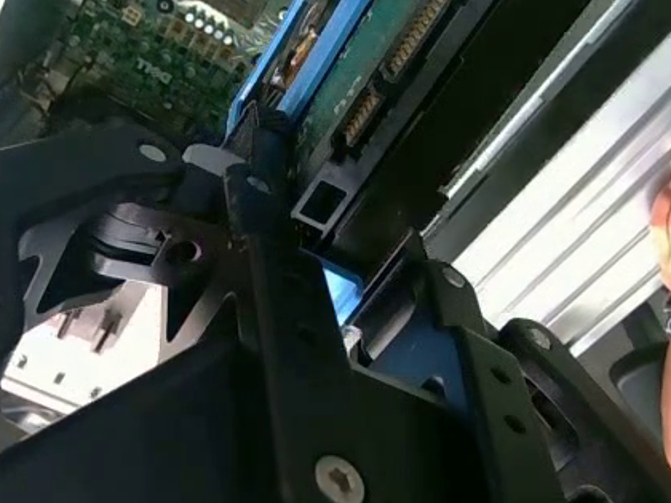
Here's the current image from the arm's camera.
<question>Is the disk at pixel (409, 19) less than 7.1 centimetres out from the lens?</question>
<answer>no</answer>
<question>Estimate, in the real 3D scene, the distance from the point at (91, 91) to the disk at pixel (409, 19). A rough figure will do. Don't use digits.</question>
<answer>thirty-three centimetres</answer>
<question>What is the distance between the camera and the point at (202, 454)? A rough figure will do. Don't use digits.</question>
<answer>seven centimetres</answer>
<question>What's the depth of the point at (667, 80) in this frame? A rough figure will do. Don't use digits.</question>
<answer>forty-eight centimetres</answer>
